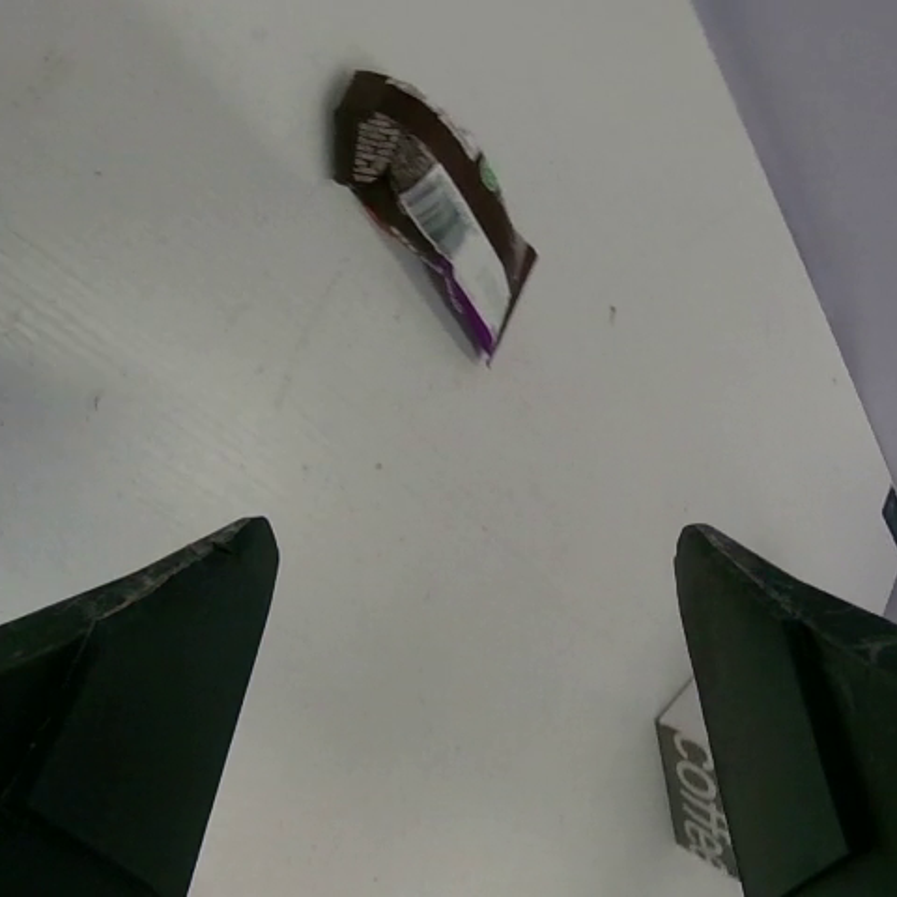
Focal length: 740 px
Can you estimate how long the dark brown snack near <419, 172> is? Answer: ~11.2 cm.
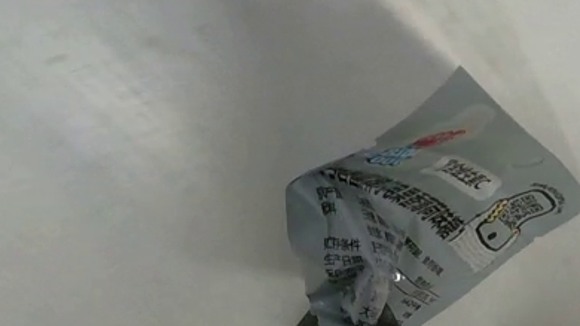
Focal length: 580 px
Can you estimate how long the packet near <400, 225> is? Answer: ~6.0 cm.
